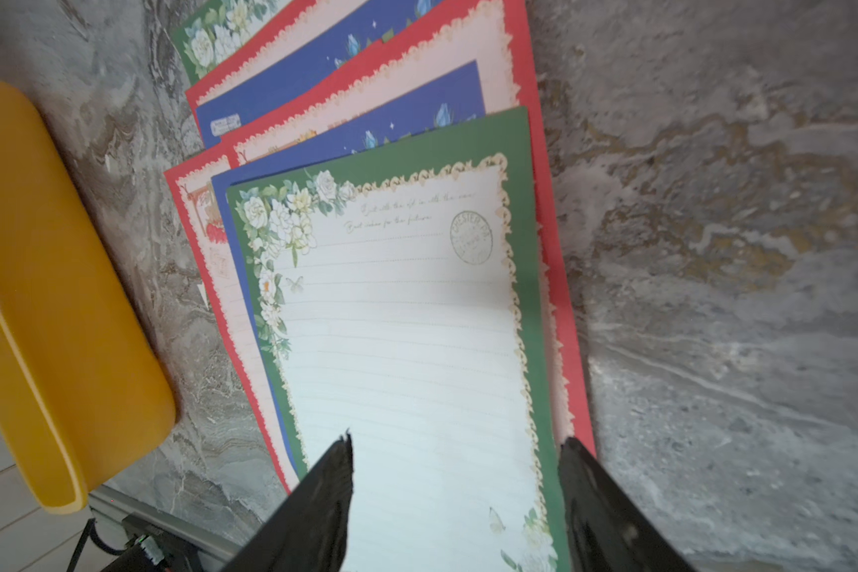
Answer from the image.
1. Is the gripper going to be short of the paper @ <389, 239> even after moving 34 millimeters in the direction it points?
Yes
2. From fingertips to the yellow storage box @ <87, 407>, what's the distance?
Approximately 307 millimeters
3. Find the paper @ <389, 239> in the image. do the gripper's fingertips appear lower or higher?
Lower
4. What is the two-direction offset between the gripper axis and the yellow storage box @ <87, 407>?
268 millimeters left, 102 millimeters down
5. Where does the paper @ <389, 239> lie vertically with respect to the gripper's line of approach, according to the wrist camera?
32 millimeters up
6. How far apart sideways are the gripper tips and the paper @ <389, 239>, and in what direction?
32 millimeters left
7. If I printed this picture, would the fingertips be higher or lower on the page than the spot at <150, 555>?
Higher
